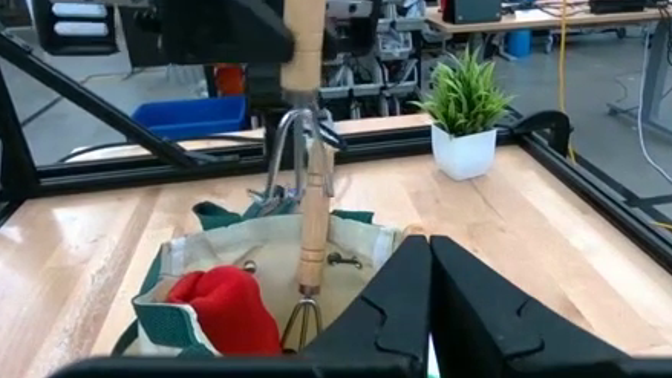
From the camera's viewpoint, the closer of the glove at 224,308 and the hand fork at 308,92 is the hand fork.
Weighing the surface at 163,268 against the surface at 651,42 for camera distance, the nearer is the surface at 163,268.
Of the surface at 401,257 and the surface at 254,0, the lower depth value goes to the surface at 401,257.
